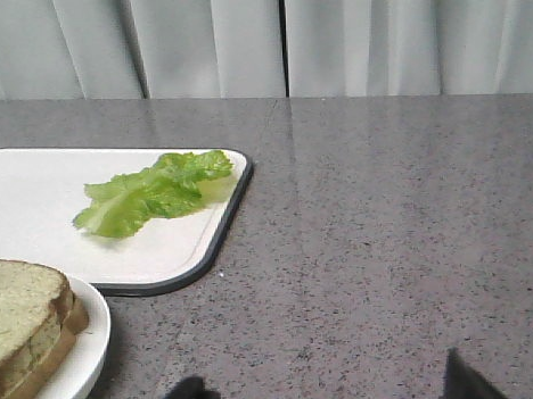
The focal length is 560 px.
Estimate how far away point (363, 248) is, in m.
0.442
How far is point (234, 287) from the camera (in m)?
0.407
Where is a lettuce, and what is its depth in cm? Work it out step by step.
Pixel: (174, 188)
Opposite edges: (73, 222), (231, 164)
Apparent span = √((231 - 73)² + (222 - 164)²) = 168 px
Real span ≈ 14.4 cm
Depth = focal length · real span / apparent span = 560 · 14.4 / 168 = 48.0 cm
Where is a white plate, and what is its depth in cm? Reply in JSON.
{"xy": [60, 397], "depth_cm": 31.7}
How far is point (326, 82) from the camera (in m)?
0.733
